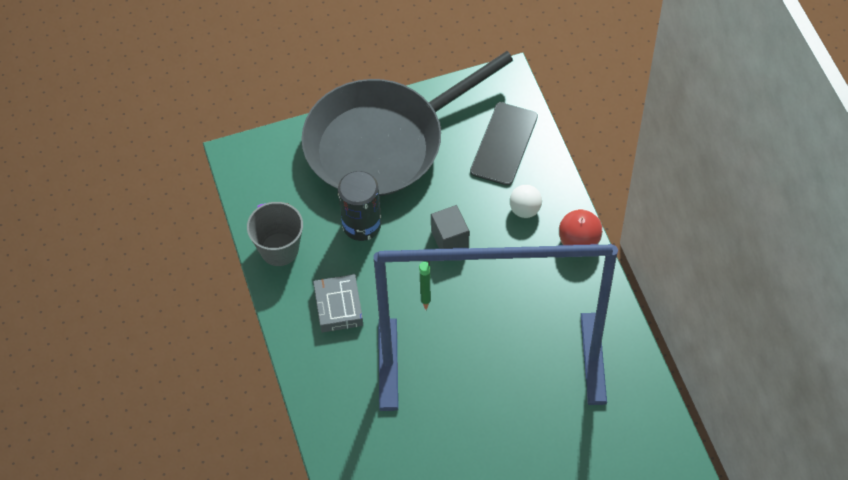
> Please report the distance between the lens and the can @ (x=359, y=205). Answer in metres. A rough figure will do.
2.5
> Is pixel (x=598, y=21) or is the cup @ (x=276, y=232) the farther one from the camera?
pixel (x=598, y=21)
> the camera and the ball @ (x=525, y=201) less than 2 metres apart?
nope
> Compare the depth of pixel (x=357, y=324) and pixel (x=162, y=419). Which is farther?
pixel (x=162, y=419)
